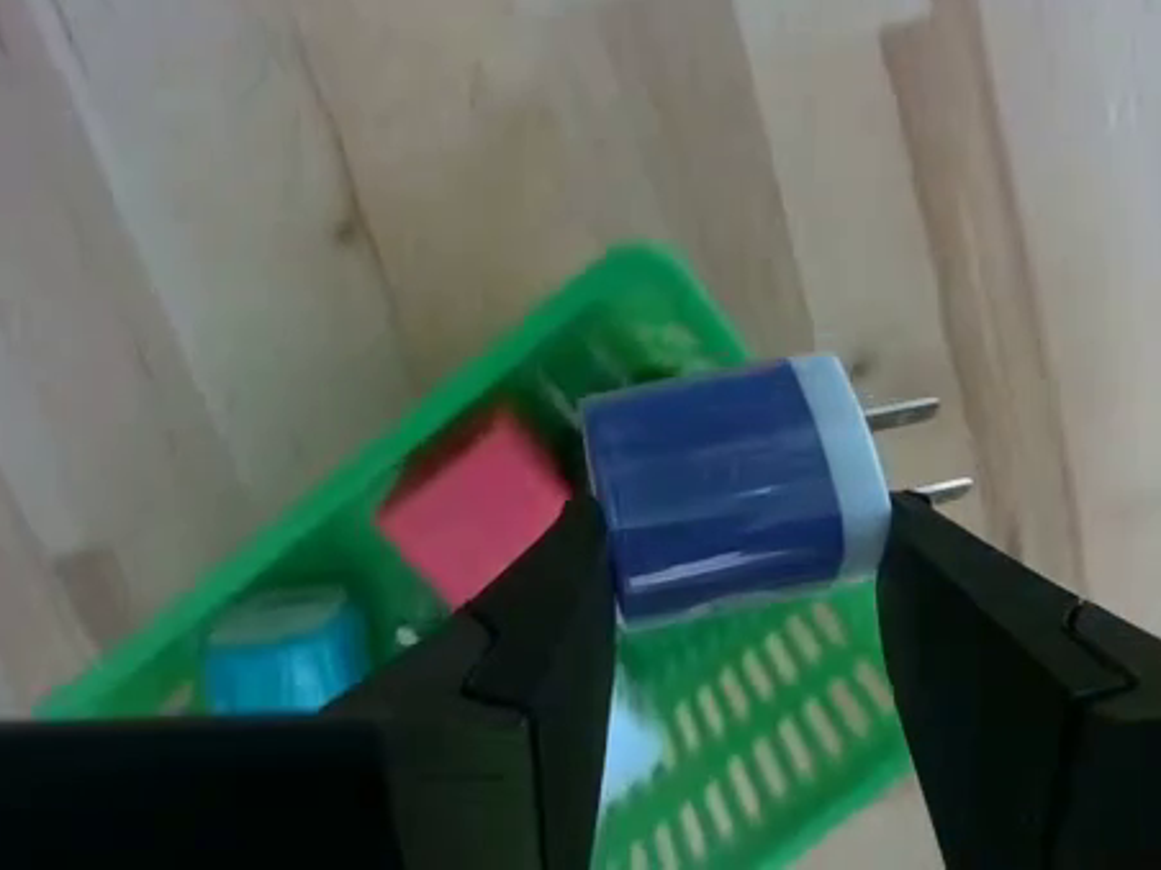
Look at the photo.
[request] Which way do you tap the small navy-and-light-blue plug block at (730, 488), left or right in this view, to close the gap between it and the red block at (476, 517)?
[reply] left
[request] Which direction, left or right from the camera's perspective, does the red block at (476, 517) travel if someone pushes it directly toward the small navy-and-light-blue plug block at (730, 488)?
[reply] right
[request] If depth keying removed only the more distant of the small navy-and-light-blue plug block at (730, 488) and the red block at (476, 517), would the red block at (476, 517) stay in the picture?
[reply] no
